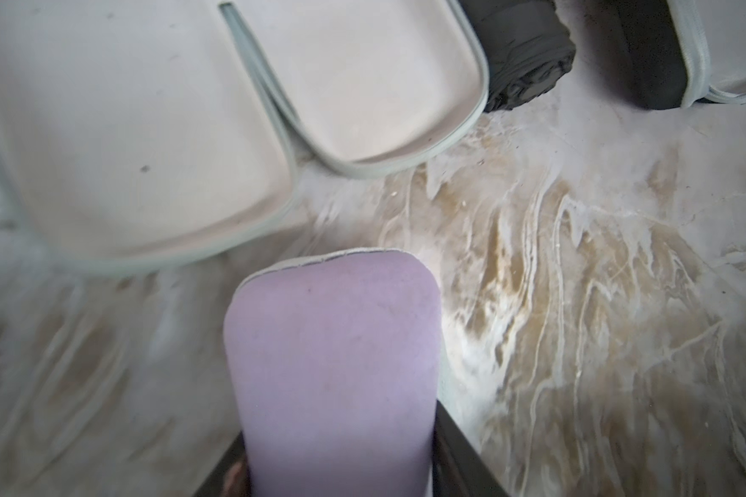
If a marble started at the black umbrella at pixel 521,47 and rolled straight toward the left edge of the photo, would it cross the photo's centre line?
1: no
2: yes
2: yes

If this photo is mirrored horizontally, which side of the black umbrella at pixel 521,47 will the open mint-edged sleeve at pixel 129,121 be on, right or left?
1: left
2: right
2: right

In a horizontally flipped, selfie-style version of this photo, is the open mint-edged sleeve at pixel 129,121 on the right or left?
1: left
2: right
2: right

